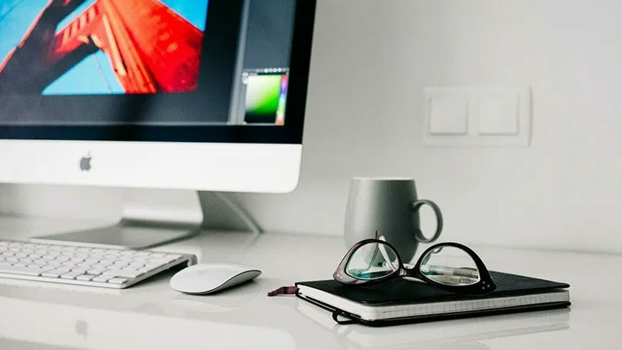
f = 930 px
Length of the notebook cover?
231 mm
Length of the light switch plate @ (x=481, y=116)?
137 mm
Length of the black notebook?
226 mm
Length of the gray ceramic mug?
108 mm
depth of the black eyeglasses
793 mm
